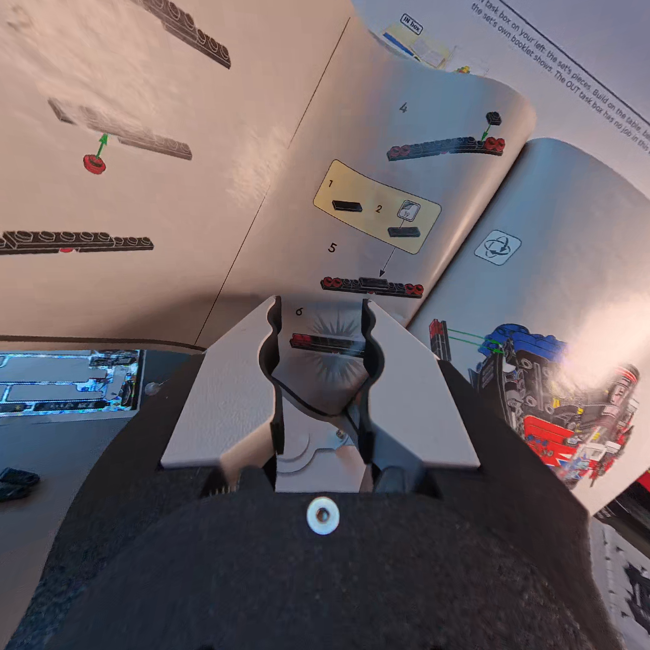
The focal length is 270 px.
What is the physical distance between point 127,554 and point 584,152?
24.9 centimetres

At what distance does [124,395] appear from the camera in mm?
274

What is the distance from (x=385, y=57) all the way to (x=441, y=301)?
0.126 meters

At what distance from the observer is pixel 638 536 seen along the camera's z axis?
0.233 metres

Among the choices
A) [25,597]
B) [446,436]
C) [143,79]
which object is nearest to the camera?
[446,436]

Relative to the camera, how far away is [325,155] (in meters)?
0.137

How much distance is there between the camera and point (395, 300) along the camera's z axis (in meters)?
0.157

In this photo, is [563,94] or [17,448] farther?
[17,448]

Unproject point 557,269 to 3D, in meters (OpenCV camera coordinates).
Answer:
(0.124, -0.030, 0.145)

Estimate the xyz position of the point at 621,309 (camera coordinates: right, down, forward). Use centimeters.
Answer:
(15.6, -0.8, 14.4)

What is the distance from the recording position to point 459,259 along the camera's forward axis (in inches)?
6.14

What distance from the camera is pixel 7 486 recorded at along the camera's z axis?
199 mm

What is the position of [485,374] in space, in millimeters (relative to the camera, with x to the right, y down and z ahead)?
(86, 27, 147)

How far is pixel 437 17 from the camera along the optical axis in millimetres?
150

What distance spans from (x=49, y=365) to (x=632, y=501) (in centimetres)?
53.3

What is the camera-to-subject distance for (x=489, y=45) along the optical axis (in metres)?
0.153

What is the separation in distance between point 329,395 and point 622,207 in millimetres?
192

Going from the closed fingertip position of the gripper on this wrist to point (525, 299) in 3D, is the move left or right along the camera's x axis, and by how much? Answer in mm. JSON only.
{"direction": "right", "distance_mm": 109}

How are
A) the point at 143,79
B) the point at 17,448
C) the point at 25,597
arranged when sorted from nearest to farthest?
1. the point at 143,79
2. the point at 25,597
3. the point at 17,448

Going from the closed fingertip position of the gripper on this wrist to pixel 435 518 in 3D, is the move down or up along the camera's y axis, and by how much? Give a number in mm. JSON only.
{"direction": "down", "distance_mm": 49}

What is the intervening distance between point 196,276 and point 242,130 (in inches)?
2.70

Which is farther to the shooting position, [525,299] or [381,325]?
[525,299]

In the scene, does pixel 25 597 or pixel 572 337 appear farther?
pixel 25 597

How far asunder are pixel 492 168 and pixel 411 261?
5.9cm

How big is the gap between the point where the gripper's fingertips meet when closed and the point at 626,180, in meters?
0.195

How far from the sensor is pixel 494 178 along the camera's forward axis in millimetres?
141

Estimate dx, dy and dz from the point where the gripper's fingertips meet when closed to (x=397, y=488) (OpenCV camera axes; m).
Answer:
(0.015, 0.049, -0.095)
